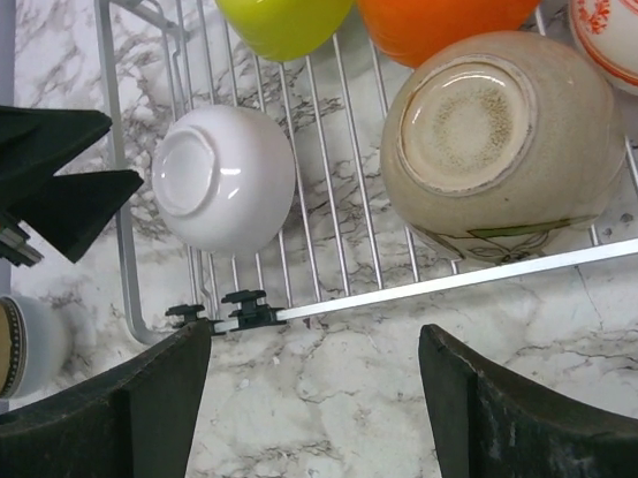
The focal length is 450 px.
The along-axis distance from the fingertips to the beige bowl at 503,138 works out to 7.7 centimetres.
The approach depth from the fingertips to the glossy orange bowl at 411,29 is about 17.2 centimetres.
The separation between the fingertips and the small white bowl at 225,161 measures 17.7 centimetres.
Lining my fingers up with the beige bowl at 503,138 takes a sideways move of 7.6 centimetres to the right.
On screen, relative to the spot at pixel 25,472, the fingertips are higher.
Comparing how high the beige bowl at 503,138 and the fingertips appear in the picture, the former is higher.
